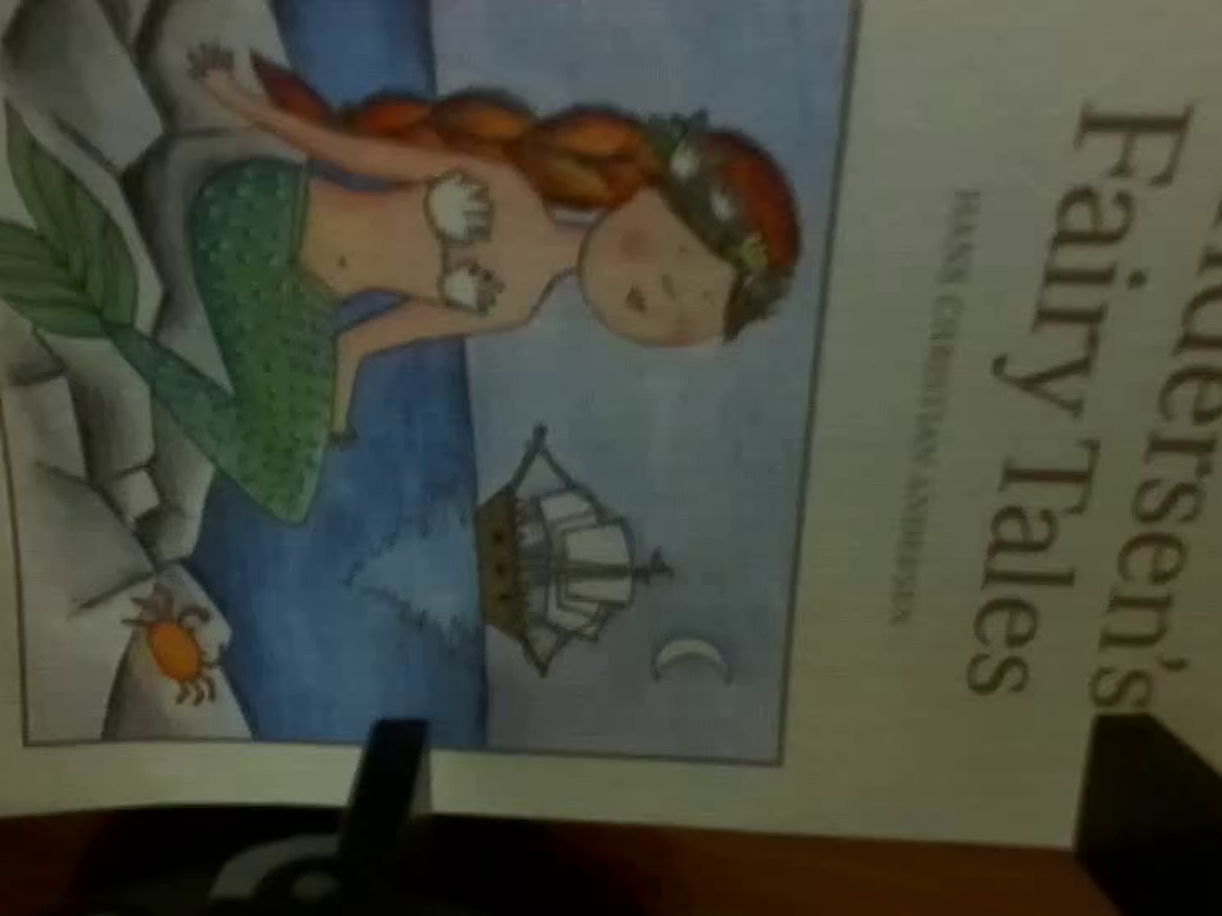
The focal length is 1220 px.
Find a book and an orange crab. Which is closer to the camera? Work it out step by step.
Book: at (724, 396), depth ≈ 15.7 cm
Orange crab: at (170, 625), depth ≈ 18.8 cm
Comparison: 15.7 < 18.8
Closer to the camera: book
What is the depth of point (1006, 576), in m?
0.164
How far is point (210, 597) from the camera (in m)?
0.185
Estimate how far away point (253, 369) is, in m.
0.166
